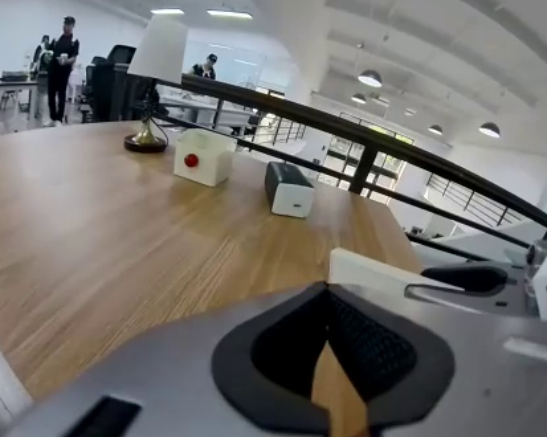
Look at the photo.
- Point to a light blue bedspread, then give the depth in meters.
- I don't see the light blue bedspread anywhere in the frame.
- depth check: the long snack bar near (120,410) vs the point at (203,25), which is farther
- No long snack bar in view, so I can't say.
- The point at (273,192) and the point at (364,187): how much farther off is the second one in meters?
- It's 0.37 m farther away.
